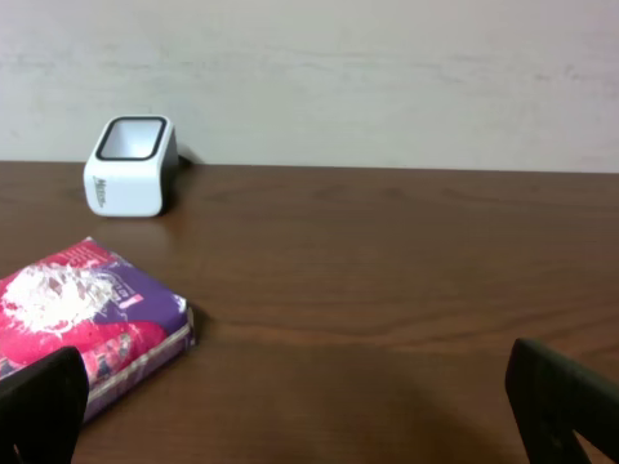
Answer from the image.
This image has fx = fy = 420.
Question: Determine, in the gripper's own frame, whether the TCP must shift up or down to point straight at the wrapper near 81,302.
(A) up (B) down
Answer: (B) down

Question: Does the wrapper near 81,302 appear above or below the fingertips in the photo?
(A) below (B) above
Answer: (B) above

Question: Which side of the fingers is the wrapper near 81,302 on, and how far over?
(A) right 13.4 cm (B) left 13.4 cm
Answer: (B) left 13.4 cm

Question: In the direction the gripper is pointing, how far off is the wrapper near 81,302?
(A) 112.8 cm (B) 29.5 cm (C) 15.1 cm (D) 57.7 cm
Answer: (C) 15.1 cm

